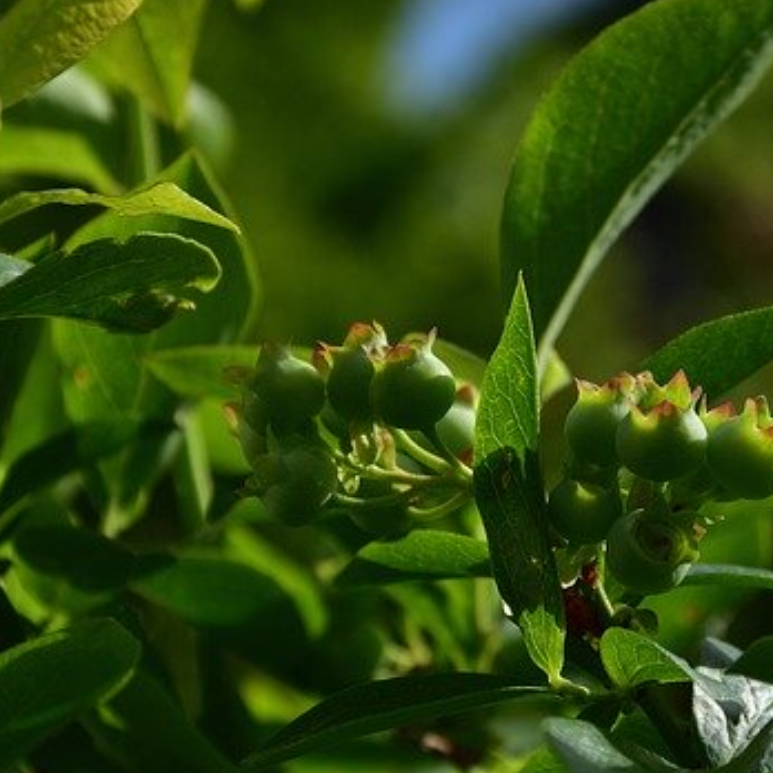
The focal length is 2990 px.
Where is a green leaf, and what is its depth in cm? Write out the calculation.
Location: (518, 492)
Opposite edges: (518, 278), (549, 678)
Span in pixels = sqrt((549 - 518)^2 + (678 - 278)^2) = 401 px
Actual span: about 4.5 cm
Depth = focal length * actual span / span in pixels = 2990 * 4.5 / 401 = 33.6 cm
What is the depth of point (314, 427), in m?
0.355
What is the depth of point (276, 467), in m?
0.348
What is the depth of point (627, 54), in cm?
39.0
